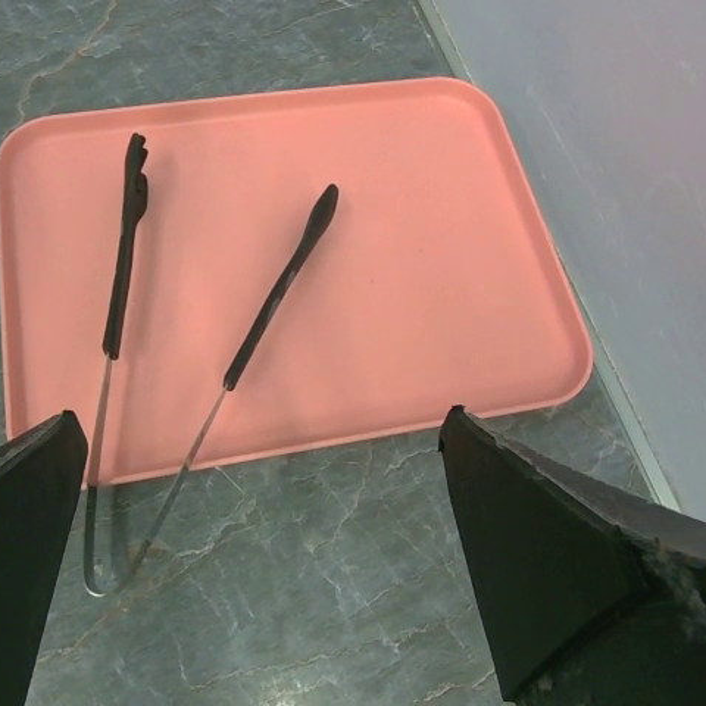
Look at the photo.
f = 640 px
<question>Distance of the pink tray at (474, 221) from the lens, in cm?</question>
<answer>37.7 centimetres.</answer>
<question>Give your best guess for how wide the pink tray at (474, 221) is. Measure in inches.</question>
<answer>12.1 inches.</answer>
